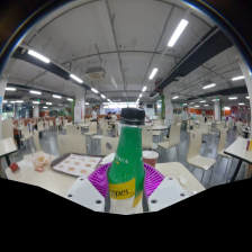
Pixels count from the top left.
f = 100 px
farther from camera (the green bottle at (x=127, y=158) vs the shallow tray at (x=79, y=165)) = shallow tray
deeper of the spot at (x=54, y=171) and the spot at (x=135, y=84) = spot at (x=135, y=84)
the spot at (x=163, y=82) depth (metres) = 4.925
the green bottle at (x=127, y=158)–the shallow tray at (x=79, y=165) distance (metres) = 0.573
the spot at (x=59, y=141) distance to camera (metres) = 0.839
